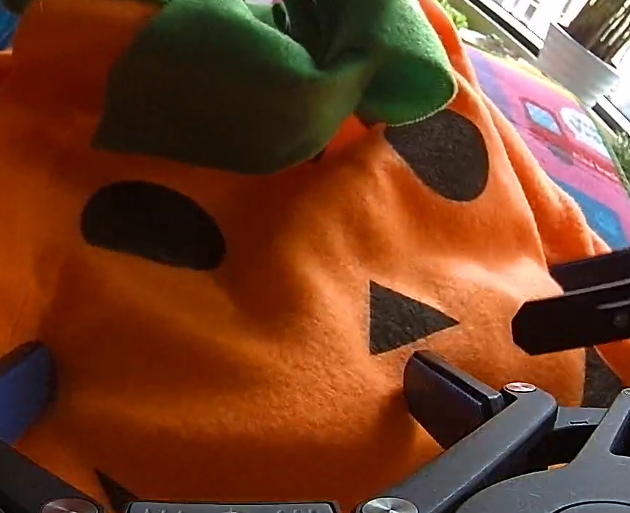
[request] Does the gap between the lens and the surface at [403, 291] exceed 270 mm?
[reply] no
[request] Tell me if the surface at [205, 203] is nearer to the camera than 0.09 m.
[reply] no
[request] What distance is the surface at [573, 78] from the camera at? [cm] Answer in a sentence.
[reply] The surface at [573, 78] appears at a camera distance of 165.4 cm.
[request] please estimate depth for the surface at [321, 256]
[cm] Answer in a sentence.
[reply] The surface at [321, 256] is at a depth of 18.5 cm.
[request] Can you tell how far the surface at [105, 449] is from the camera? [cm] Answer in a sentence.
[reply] The z-distance from the camera to the surface at [105, 449] is 12.6 cm.
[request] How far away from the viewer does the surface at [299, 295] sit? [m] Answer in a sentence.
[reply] The surface at [299, 295] lies at roughly 0.168 m from the camera.
